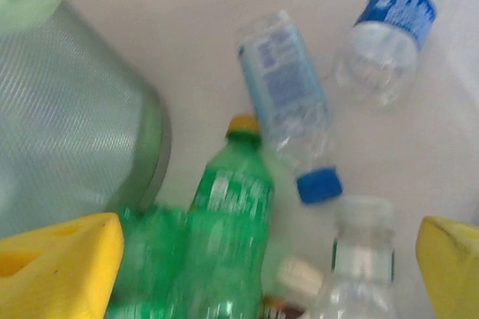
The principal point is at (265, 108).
Taking the point where the gripper's fingers meet when closed as the origin, give the x, y, z location of the green bottle in inches along the camera axes, x right, y forward, z up.
(-1.0, 5.4, -1.2)
